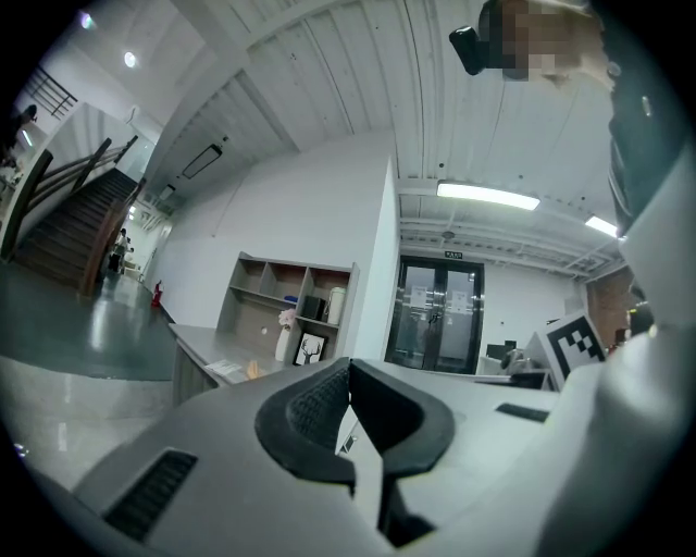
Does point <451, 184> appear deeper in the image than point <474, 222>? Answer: No.
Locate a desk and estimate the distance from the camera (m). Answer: <202, 338>, 0.70 metres
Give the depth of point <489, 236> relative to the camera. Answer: 2.22 metres.
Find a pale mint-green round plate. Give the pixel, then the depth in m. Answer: No pale mint-green round plate in this image.
